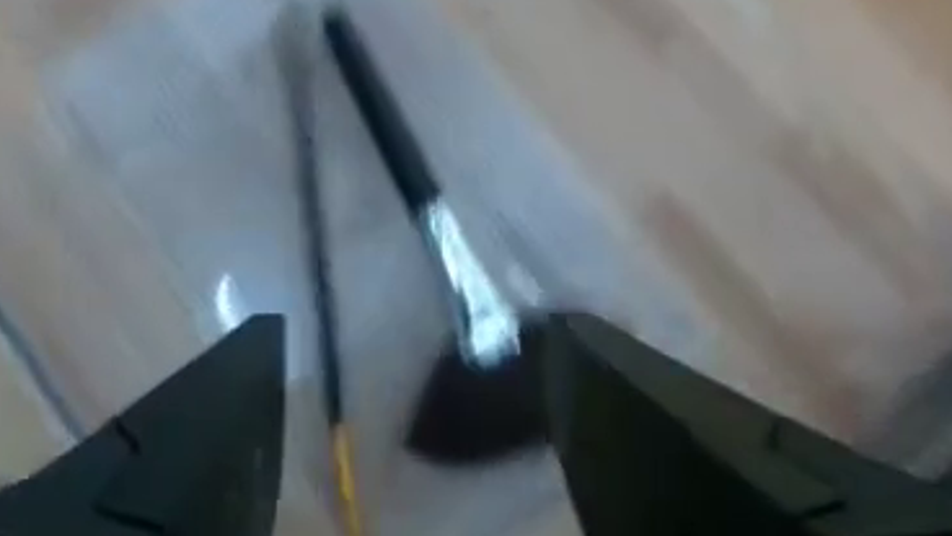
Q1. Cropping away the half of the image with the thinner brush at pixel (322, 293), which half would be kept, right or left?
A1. right

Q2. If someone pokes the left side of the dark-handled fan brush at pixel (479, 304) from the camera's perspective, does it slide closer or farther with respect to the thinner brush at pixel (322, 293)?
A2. farther

